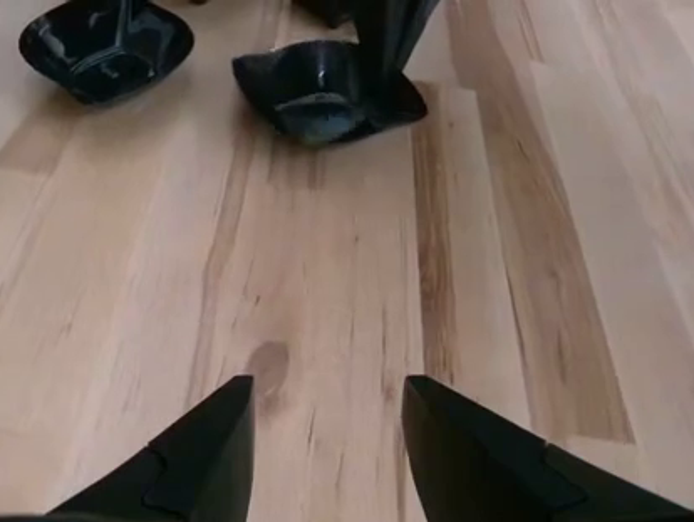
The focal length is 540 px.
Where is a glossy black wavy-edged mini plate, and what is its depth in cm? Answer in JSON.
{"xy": [104, 47], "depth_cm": 31.6}
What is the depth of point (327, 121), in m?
0.289
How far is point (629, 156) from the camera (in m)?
0.331
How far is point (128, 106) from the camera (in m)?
0.301
